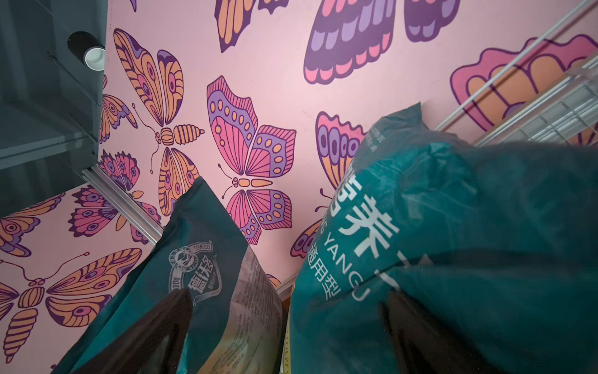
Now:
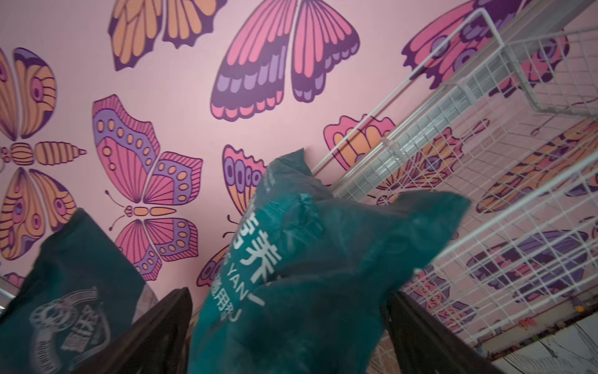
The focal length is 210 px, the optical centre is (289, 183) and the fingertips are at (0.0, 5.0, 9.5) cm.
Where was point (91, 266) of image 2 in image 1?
[207, 224]
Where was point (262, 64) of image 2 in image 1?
[364, 3]
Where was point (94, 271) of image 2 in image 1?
[210, 229]
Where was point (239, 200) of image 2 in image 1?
[333, 172]
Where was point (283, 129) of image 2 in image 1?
[390, 84]
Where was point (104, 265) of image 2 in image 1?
[216, 223]
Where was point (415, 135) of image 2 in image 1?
out of view
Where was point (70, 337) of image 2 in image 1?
[194, 278]
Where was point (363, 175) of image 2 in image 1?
[524, 132]
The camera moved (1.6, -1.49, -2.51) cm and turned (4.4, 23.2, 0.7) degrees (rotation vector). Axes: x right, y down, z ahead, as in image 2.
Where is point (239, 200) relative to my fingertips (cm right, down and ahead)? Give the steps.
Match in image 1: (333, 172)
Lens distortion: small, but non-square pixels can throw off triangulation
Depth by eye ~ 32.6 cm
Right of the camera ~ -7.7 cm
Down from the camera ~ 2.4 cm
From the fingertips = (right, down, depth) - fingertips = (-7.7, 2.4, 32.6) - (0.0, 5.0, 9.5) = (-7.7, -2.6, 23.1) cm
Is that point where the fingertips would close? no
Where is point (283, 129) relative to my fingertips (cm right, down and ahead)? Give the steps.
Match in image 1: (390, 84)
Lens distortion: small, but non-square pixels can throw off triangulation
Depth by eye ~ 28.9 cm
Right of the camera ~ -0.8 cm
Down from the camera ~ -7.0 cm
From the fingertips = (right, down, depth) - fingertips = (-0.8, -7.0, 28.9) - (0.0, 5.0, 9.5) = (-0.8, -12.0, 19.4) cm
Is that point where the fingertips would close? no
